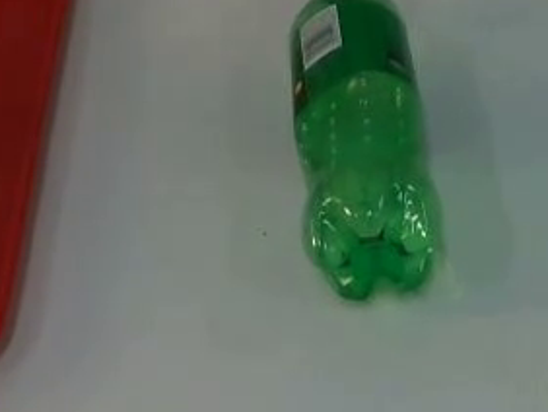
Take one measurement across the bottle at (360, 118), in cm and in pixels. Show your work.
True size: about 6.1 cm
Endpoints: (294, 125), (419, 112)
Size in pixels = sqrt((419 - 294)^2 + (125 - 112)^2) = 126 px
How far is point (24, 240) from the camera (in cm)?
58.2
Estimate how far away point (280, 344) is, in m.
0.525
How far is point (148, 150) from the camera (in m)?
0.624
